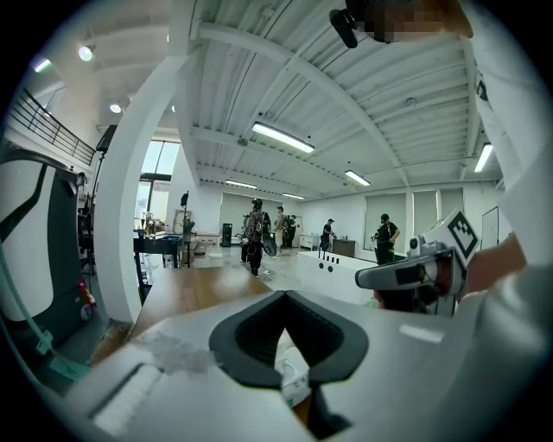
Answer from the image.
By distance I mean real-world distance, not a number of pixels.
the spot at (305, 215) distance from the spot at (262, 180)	2596 millimetres
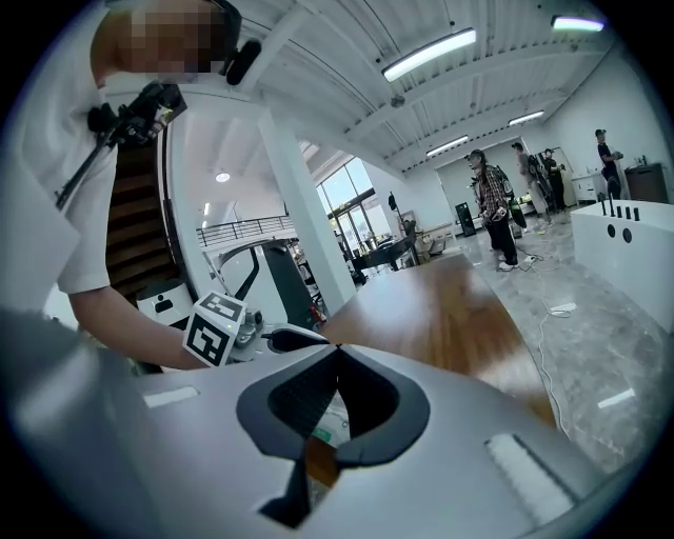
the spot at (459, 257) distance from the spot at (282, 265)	1365 millimetres
